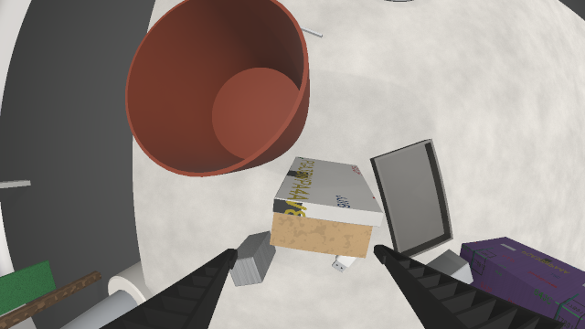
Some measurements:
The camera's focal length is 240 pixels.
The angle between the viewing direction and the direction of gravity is 6°.
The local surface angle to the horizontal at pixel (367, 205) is 77°.
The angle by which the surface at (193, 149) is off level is 88°.
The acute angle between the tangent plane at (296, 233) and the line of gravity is 90°.
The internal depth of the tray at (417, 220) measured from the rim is 16 mm.
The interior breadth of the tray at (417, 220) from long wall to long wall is 60 mm.
